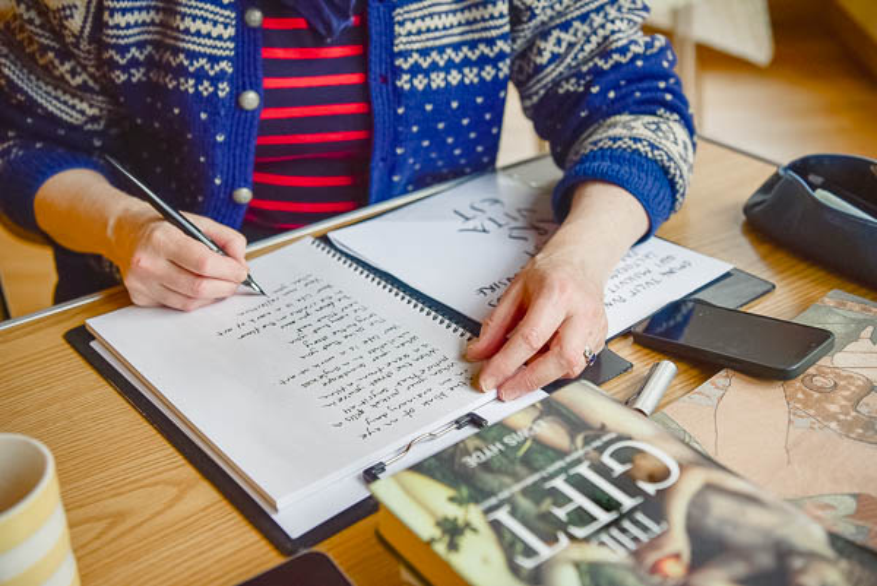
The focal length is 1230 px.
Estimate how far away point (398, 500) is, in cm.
60.4
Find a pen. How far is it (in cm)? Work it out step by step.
Location: (177, 219)
Edges: (104, 155), (265, 294)
Size in pixels = √((265 − 104)² + (294 − 155)²) = 213 px
Real size ≈ 14.4 cm
Depth = focal length × real size ÷ size in pixels = 1230 × 14.4 ÷ 213 = 83.2 cm
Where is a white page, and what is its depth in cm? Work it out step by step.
Location: (345, 485)
Edges: (95, 349), (543, 398)
Size in pixels = √((543 − 95)² + (398 − 349)²) = 451 px
Real size ≈ 24.5 cm
Depth = focal length × real size ÷ size in pixels = 1230 × 24.5 ÷ 451 = 66.8 cm
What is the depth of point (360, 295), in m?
0.84
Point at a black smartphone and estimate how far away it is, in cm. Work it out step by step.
Location: (734, 339)
Edges: (633, 326), (826, 352)
Size in pixels = √((826 − 633)² + (352 − 326)²) = 195 px
Real size ≈ 12.2 cm
Depth = focal length × real size ÷ size in pixels = 1230 × 12.2 ÷ 195 = 77.0 cm
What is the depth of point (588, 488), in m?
0.62
